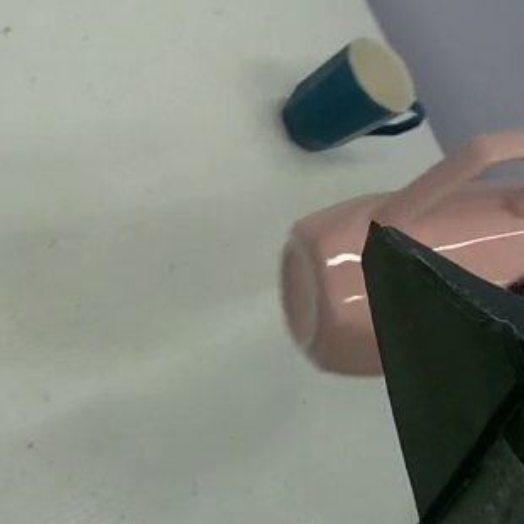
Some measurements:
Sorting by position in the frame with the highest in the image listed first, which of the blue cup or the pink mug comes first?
the blue cup
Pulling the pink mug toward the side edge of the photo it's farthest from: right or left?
left
